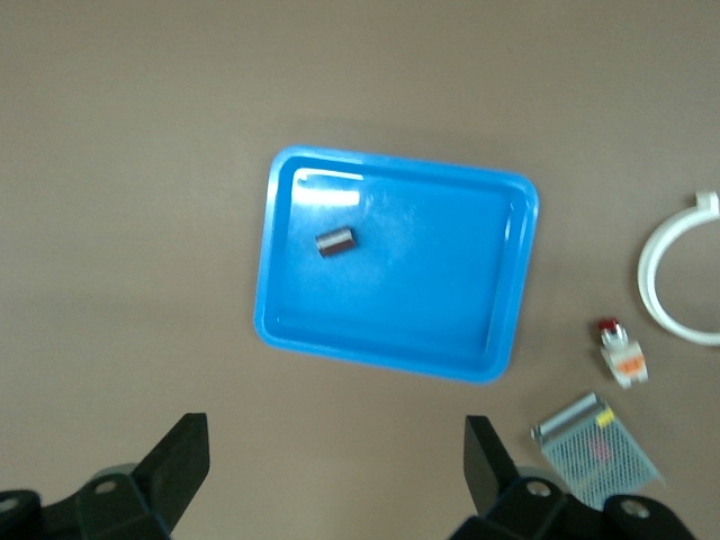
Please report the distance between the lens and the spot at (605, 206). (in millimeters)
540 millimetres from the camera.
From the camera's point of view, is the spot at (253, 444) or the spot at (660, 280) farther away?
The spot at (253, 444).
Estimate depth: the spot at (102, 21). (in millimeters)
Looks like 578 millimetres.
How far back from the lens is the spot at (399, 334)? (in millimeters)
Roughly 586 millimetres.
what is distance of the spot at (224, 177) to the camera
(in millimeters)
I'd say 586 millimetres.
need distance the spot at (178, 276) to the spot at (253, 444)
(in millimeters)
Looks like 265 millimetres.
